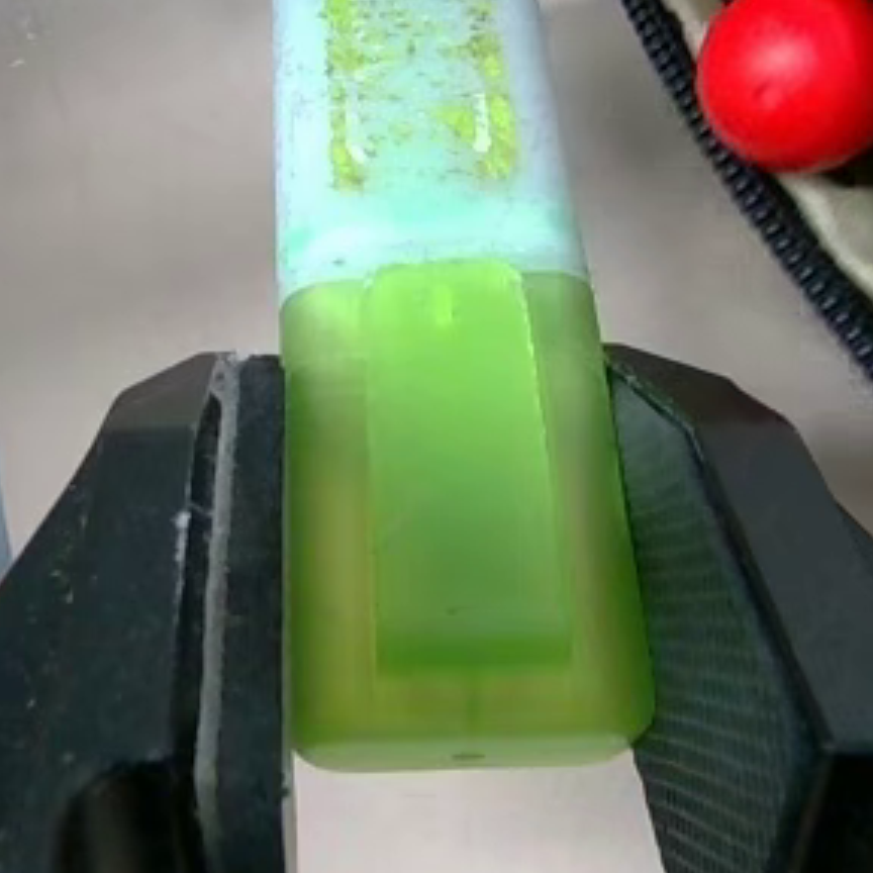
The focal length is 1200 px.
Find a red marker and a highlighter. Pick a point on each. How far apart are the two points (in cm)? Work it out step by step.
Red marker: pixel (810, 56), depth ≈ 10.4 cm
Highlighter: pixel (434, 237), depth ≈ 9.5 cm
Difference across the image ≈ 3.7 cm
Depth difference = 10.4 - 9.5 = 0.9 cm
Total distance = √(difference across the image² + depth difference²) = √(3.7² + 0.9²) = 3.8 cm
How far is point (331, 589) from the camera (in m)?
0.079
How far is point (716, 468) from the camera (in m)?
0.075
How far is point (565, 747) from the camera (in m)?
0.075
